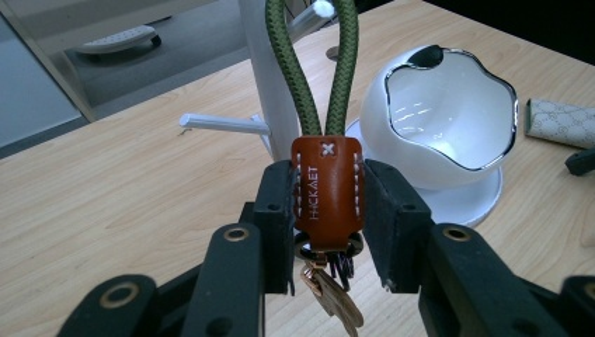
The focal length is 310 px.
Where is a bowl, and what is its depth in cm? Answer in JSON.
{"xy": [449, 117], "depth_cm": 31.8}
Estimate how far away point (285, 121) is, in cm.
17.9
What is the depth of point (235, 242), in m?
0.069
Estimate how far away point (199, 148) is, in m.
0.367
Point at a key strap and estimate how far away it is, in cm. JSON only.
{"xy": [326, 186], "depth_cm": 9.2}
